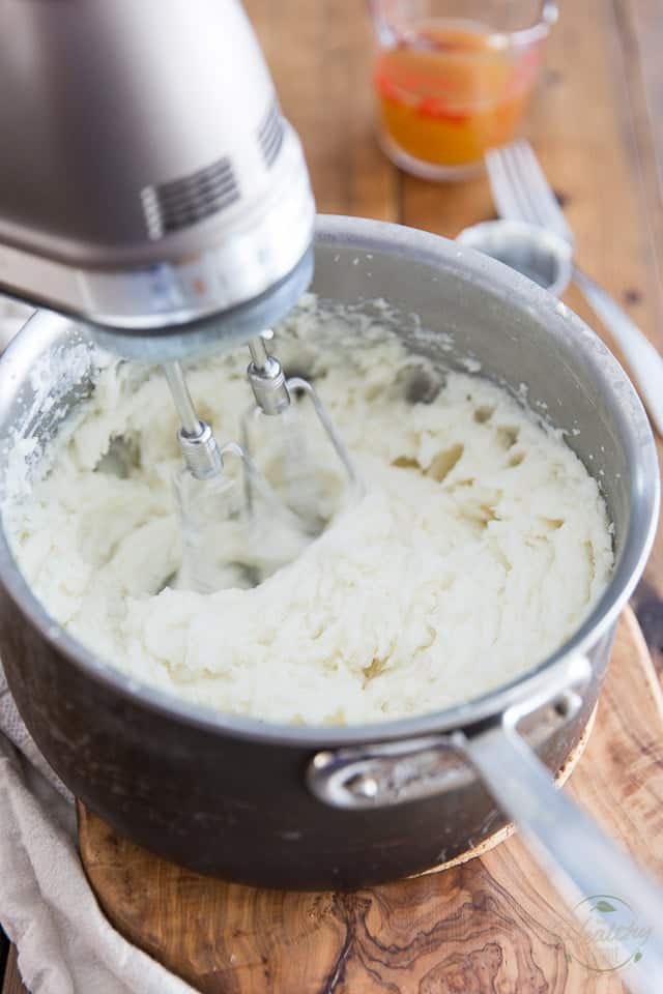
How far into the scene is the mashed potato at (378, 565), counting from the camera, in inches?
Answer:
23.7
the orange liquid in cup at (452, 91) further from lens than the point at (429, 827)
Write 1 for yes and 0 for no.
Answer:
1
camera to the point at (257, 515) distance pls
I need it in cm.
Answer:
61.7
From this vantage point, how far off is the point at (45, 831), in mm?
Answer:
581
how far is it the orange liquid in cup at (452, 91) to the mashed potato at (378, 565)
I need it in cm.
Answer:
25.5
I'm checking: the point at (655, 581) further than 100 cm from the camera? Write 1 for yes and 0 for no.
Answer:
0
